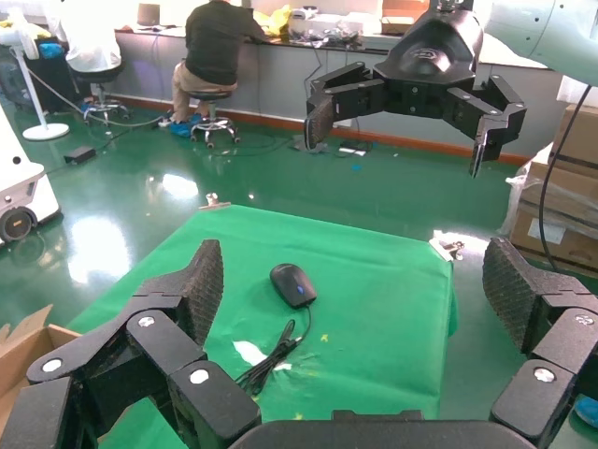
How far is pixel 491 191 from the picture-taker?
9.015 feet

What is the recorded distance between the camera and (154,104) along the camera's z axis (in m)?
4.16

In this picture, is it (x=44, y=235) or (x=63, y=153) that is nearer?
(x=44, y=235)

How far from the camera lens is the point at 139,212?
252.5cm

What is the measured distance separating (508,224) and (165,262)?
1.82 metres

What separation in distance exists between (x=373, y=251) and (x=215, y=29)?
8.978ft

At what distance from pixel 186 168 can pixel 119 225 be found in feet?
2.59

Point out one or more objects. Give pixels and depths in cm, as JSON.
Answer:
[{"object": "mouse", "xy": [292, 282], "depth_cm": 72.8}]

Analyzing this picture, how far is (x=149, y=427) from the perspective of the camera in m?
0.54

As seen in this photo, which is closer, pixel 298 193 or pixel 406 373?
pixel 406 373

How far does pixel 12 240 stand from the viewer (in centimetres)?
225.0

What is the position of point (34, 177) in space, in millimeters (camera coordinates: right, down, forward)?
(-1401, -250, 2256)

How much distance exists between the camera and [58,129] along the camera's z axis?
143.86 inches

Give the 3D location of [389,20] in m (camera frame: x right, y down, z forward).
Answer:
(0.671, -1.515, 2.977)

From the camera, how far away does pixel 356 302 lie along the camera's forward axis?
2.358ft

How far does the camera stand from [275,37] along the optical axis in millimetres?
3270

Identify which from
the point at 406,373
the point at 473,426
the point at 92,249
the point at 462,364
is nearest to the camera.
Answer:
the point at 473,426

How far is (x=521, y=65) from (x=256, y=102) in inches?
84.11
